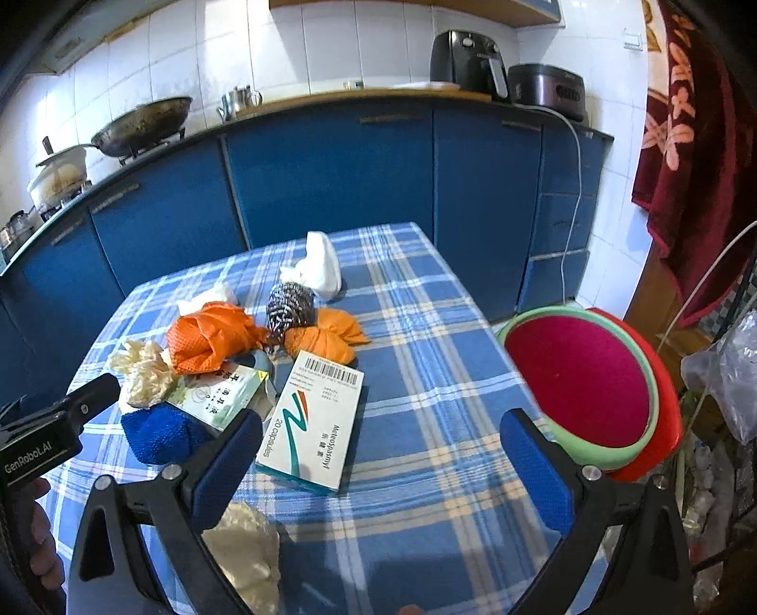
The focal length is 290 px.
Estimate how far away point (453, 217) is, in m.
0.714
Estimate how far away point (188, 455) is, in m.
0.153
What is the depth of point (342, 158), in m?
0.540
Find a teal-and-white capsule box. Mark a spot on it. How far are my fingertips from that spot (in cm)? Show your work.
Where the fingertips would meet: at (381, 408), depth ≈ 12.9 cm
Teal-and-white capsule box: at (315, 421), depth ≈ 16.7 cm
Forward = object depth - fingertip depth = 16.7 - 12.9 = 3.8 cm
Right of the fingertips ≈ -4.0 cm
Down from the fingertips ≈ 2.0 cm
Straight-line distance = √(forward² + right² + down²) = √(3.8² + (-4.0)² + 2.0²) = 5.9 cm
